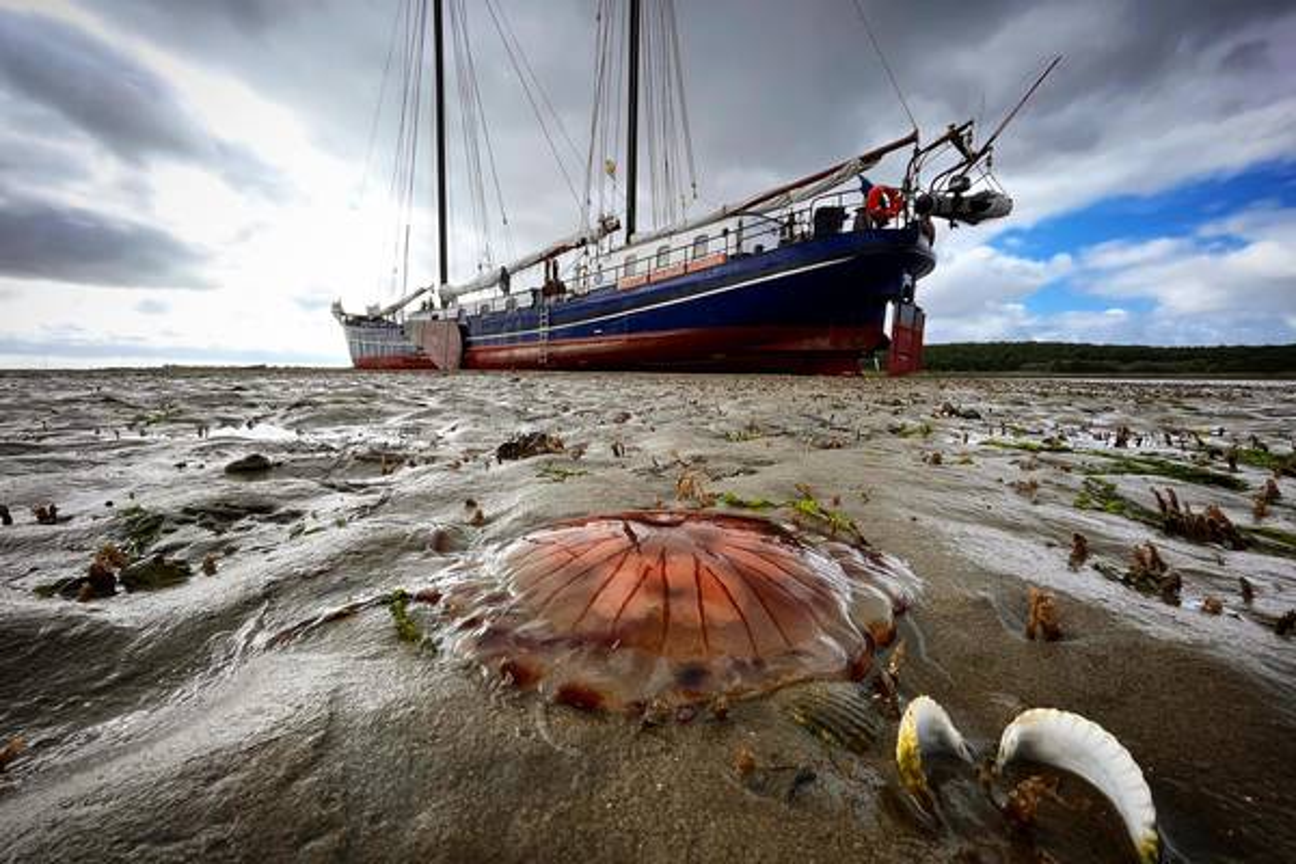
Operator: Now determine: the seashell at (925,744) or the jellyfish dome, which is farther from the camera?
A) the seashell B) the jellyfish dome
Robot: B
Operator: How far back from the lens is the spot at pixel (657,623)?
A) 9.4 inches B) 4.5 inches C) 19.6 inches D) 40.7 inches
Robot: A
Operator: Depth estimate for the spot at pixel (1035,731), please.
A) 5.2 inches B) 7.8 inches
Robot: B
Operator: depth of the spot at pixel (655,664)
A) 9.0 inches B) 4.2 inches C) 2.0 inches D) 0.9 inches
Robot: A
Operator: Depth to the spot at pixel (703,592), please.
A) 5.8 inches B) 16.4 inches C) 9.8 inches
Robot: C
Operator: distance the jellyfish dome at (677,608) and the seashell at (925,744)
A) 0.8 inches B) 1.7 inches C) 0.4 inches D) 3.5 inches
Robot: D
